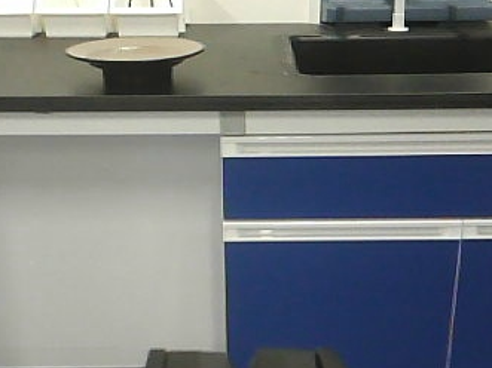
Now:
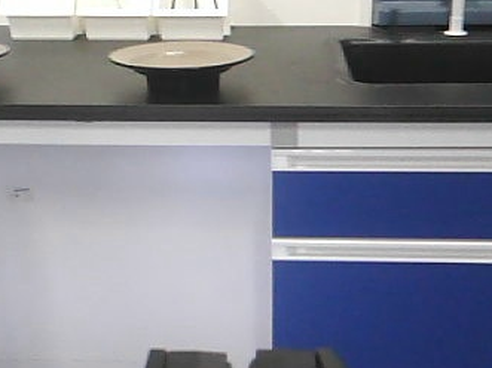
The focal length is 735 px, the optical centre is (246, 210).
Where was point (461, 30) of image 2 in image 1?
[403, 26]
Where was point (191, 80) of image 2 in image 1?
[144, 73]
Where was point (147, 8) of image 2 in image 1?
[104, 6]
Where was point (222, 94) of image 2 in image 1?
[174, 85]
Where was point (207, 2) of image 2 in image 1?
[162, 0]
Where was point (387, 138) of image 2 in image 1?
[328, 125]
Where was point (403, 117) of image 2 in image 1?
[342, 105]
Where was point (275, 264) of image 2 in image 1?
[227, 246]
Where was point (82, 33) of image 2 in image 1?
[41, 31]
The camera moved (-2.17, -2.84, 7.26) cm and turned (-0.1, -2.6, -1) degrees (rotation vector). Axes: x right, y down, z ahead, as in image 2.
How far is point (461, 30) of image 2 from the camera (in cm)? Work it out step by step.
Match in image 1: (403, 26)
Lens distortion: small
Corrected for the turn = (403, 26) rotated by (0.1, 2.6, 1) degrees = (442, 26)
Parallax in x = 442 - 461 = -19 px
Pixels from centre = 442 - 246 = 196 px
Depth = (focal length * move right - pixels from centre * move ahead) / parallax = (735 * (-2.17) - 196 * 7.26) / (-19) = (-1594.95 - 1422.96) / (-19) = -3017.91 / (-19) = 158.8 cm
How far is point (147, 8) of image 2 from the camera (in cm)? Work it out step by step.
Match in image 1: (104, 6)
Lens distortion: small
Corrected for the turn = (104, 6) rotated by (0.1, 2.6, 1) degrees = (142, 4)
Parallax in x = 142 - 147 = -5 px, too small to triangulate
Estimated depth: about 152.1 cm
